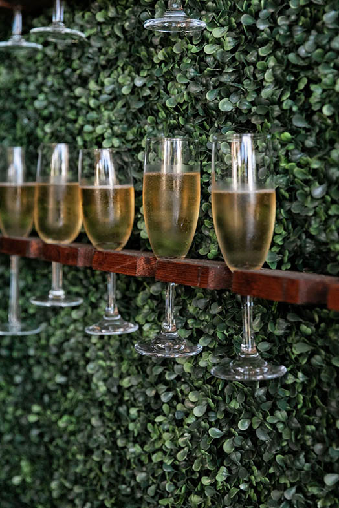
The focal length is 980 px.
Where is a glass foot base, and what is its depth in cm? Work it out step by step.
Pixel: (248, 370)
Edges: (211, 370), (286, 370)
Span in pixels = 286 - 211 = 75 px
Actual span: about 6.2 cm
Depth = focal length * actual span / span in pixels = 980 * 6.2 / 75 = 81.0 cm
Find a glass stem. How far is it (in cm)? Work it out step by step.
Pixel: (14, 293)
Edges: (14, 256), (14, 326)
Span in pixels = 326 - 256 = 70 px
Actual span: about 8.1 cm
Depth = focal length * actual span / span in pixels = 980 * 8.1 / 70 = 113.4 cm
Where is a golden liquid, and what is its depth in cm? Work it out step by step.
Pixel: (171, 211)
Edges: (170, 257), (172, 173)
Span in pixels = sqrt((172 - 170)^2 + (257 - 173)^2) = 84 px
Actual span: about 7.2 cm
Depth = focal length * actual span / span in pixels = 980 * 7.2 / 84 = 84.0 cm
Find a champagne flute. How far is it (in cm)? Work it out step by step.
Pixel: (244, 230)
Edges: (242, 135), (250, 379)
Span in pixels = sqrt((250 - 242)^2 + (379 - 135)^2) = 244 px
Actual span: about 19.7 cm
Depth = focal length * actual span / span in pixels = 980 * 19.7 / 244 = 79.1 cm
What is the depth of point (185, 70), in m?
0.906
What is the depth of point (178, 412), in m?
0.926
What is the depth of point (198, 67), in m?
0.898
